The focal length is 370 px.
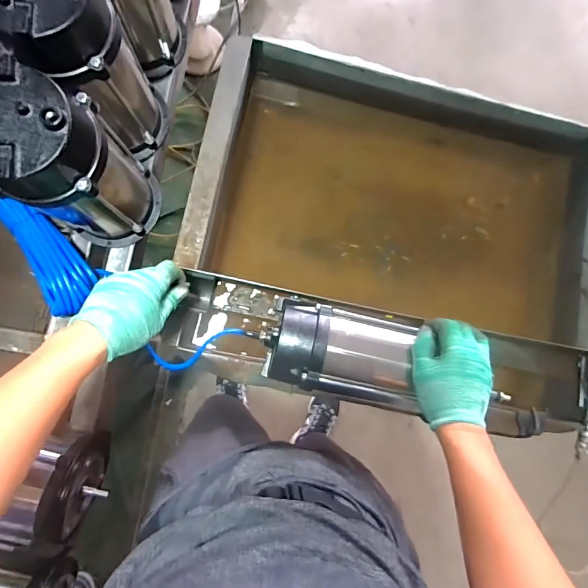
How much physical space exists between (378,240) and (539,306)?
1.160 feet

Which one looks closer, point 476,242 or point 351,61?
point 351,61

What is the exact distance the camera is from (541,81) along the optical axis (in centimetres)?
164.8

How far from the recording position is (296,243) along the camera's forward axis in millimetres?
825

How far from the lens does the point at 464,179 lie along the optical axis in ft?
2.840

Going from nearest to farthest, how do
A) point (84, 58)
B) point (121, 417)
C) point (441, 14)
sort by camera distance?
point (84, 58) → point (121, 417) → point (441, 14)

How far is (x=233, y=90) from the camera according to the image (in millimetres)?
626

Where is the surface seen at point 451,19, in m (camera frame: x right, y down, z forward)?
(0.685, -1.192, 1.605)

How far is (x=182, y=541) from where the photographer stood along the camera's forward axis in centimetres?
35.2

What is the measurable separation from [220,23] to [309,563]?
166.7 centimetres

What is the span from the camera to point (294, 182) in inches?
32.33

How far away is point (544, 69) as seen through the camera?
1.647 m

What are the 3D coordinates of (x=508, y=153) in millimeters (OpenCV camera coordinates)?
(471, -310, 816)

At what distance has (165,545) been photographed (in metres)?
0.356

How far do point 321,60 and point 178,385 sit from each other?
1.050m

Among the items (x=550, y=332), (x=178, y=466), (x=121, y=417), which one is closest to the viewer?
(x=178, y=466)

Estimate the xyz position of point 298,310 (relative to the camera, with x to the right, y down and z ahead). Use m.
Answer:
(0.005, 0.022, 0.499)

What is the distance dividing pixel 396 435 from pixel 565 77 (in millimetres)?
1730

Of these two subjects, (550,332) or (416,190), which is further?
(416,190)

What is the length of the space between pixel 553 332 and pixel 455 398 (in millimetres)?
452

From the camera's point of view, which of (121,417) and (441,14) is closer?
(121,417)

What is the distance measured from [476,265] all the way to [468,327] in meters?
0.410

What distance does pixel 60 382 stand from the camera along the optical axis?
35.4cm
